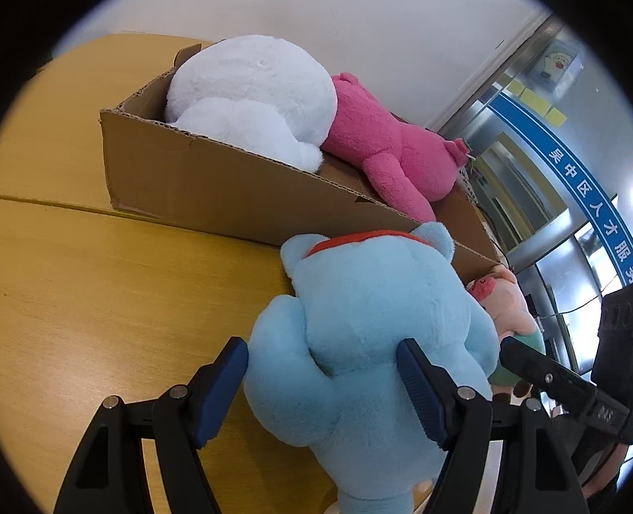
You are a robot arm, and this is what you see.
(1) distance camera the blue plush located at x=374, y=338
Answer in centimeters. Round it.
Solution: 11 cm.
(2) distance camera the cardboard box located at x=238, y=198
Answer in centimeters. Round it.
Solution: 16 cm.
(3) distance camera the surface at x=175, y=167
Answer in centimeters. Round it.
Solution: 13 cm.
